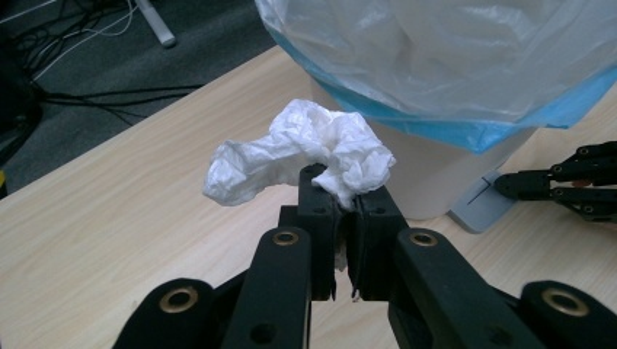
### Estimate the distance between the camera and the crumpled white tissue located at [306, 149]. A rough figure will do.
107 mm.

### Is the separation between the plastic liner located at [450, 58] and the camera under 100 mm? Reply YES or NO.
NO.

### Depth estimate for the point at [553, 255], please. A rough figure will do.
279 mm.

### the depth at the point at [134, 53]? A rough figure will do.
1523 mm.

### How far back from the lens is the point at [406, 167]? A rough figure will do.
240 mm.

### What is the distance between the camera and the point at [492, 234]? A rough figure will do.
293 mm.

### which of the point at [365, 108] and the point at [51, 90] does the camera see from farther away
The point at [51, 90].

